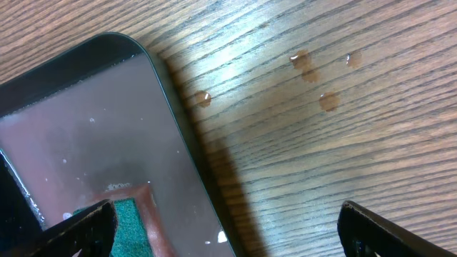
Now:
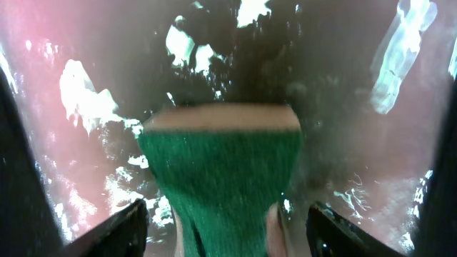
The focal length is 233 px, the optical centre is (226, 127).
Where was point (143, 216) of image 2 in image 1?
on the gripper
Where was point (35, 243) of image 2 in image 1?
out of view
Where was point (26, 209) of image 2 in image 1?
out of view
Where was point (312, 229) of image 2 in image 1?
on the gripper
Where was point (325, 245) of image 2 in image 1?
on the gripper
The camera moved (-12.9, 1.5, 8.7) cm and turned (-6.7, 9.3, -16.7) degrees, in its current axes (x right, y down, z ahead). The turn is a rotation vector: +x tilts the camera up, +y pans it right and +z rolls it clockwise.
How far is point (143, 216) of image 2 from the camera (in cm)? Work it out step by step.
In image 1: it moves with the camera, so can't triangulate
Depth ~ 9.1 cm
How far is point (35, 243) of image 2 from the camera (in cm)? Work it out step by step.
In image 1: out of view, so can't triangulate
Depth ~ 10.4 cm
